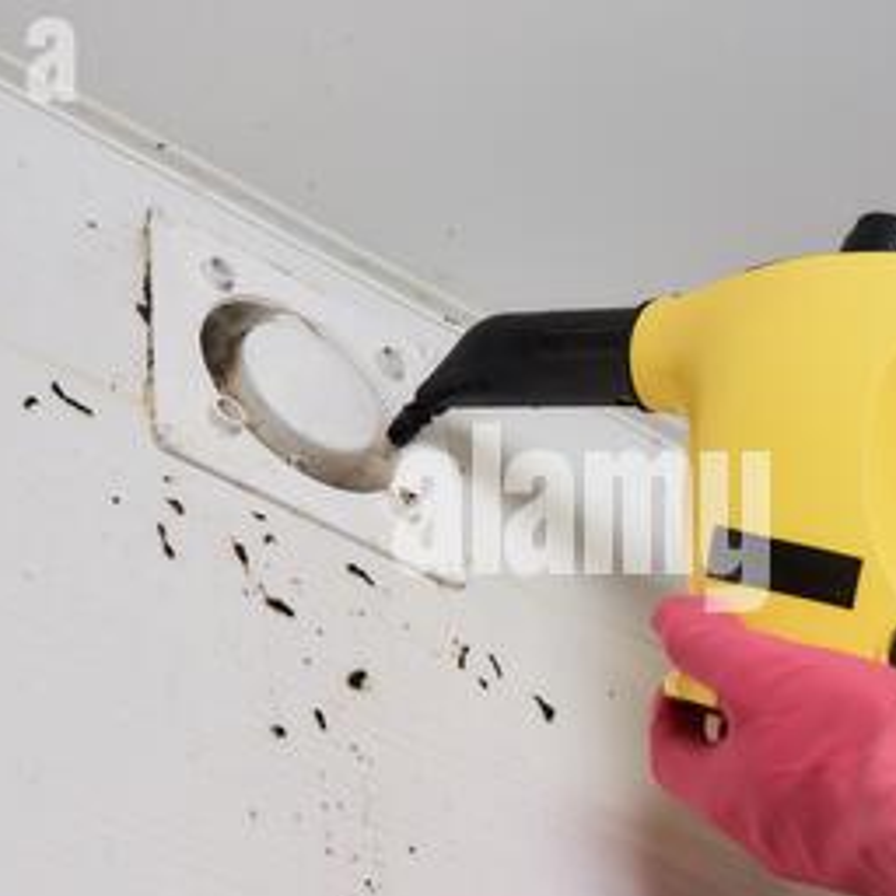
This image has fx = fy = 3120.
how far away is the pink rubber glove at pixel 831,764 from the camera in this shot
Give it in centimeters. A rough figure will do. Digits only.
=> 110
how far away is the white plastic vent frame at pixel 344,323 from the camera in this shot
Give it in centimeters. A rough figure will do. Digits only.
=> 133
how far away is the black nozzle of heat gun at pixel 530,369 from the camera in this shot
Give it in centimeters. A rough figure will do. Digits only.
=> 126
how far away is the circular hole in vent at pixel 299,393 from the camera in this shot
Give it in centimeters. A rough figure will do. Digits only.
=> 127
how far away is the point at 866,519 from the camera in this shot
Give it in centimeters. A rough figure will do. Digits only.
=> 115
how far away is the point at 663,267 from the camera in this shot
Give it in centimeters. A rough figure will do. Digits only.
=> 138
